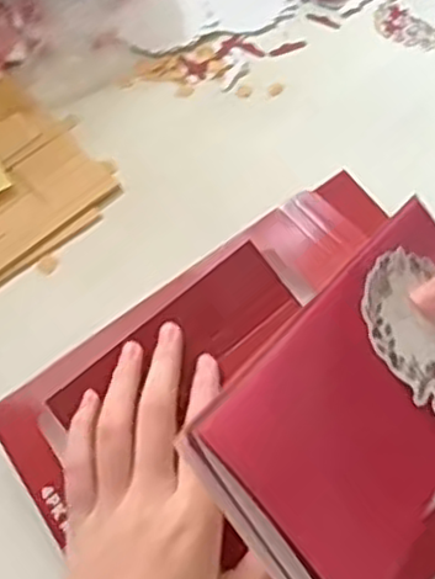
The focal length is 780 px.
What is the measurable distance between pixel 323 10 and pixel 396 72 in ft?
0.264

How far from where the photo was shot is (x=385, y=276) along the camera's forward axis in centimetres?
34.7

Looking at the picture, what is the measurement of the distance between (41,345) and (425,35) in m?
0.342

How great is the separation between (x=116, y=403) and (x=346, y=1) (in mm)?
361

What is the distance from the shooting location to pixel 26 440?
1.364ft

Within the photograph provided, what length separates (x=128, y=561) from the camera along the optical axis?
1.104 ft

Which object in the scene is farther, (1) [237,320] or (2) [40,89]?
(2) [40,89]

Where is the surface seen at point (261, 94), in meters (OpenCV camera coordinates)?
(0.031, -0.139, 0.544)

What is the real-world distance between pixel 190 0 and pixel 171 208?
0.638ft

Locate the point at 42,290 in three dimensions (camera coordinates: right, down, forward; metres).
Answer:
(-0.101, -0.002, 0.480)

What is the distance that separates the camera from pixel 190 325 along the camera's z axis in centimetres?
40.1

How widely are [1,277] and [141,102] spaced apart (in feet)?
0.506

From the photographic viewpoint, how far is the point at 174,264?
1.592ft

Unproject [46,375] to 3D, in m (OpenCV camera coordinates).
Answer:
(-0.086, 0.041, 0.431)

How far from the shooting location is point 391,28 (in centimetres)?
55.6

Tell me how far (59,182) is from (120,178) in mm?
38

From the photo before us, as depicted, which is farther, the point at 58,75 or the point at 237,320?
the point at 58,75

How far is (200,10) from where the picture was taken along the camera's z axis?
585 millimetres

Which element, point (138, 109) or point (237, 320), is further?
point (138, 109)

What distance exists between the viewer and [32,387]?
426 millimetres

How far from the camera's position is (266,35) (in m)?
0.567
